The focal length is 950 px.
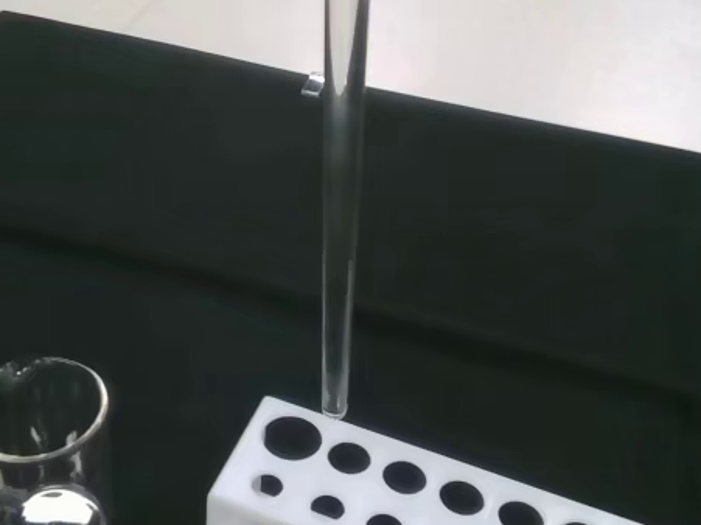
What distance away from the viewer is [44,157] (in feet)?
2.574

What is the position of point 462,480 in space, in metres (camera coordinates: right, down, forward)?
(0.054, 0.107, 0.467)

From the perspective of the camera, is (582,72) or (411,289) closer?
(411,289)

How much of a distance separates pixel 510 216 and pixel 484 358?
0.568 ft

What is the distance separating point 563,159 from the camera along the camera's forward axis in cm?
86.6

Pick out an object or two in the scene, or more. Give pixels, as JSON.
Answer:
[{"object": "rod", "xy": [341, 177]}]

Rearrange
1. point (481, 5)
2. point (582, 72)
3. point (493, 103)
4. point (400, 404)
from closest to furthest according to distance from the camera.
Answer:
1. point (400, 404)
2. point (493, 103)
3. point (582, 72)
4. point (481, 5)

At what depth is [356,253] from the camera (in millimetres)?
728

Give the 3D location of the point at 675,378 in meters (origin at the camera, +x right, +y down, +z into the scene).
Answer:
(0.219, 0.079, 0.658)

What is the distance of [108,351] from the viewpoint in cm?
61.9

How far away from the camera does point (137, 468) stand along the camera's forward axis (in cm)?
55.0

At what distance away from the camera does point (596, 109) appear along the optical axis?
1.453 meters

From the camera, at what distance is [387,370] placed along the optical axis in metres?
0.634

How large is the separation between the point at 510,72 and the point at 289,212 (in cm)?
86.1

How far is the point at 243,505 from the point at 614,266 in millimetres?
414

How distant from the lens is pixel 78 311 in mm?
646

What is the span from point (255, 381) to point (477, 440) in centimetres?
14.6

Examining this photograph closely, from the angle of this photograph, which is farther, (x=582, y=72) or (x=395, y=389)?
(x=582, y=72)
